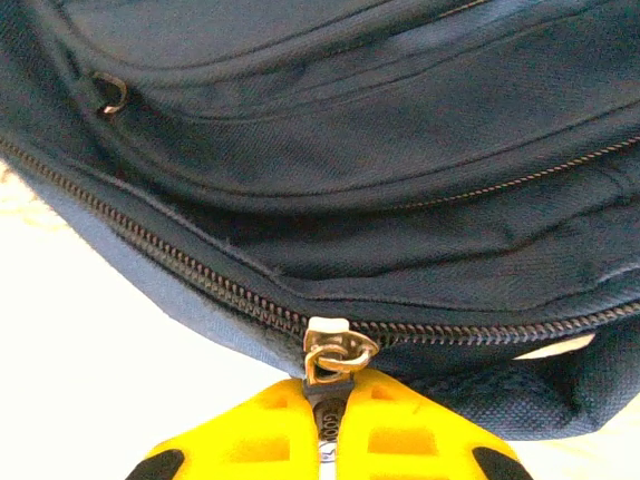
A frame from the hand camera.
<question>For my depth test, please say which of point (267, 458) and point (527, 335) is the farther object. Tell me briefly.</question>
<answer>Point (527, 335) is deeper.</answer>
<question>Out of point (50, 430) and point (268, 334), which one is the farther away? Tell me briefly.</question>
<answer>Point (50, 430) lies farther out.</answer>
<question>Find the depth of point (192, 334). Tell me briefly.</question>
<answer>Around 18.4 centimetres.</answer>
<question>Say how far point (545, 383) is from point (267, 458). Tell me briefly.</question>
<answer>About 7.3 centimetres.</answer>
<question>Distance, point (527, 335) to point (175, 454)? Tell me briefly.</question>
<answer>approx 7.4 centimetres</answer>
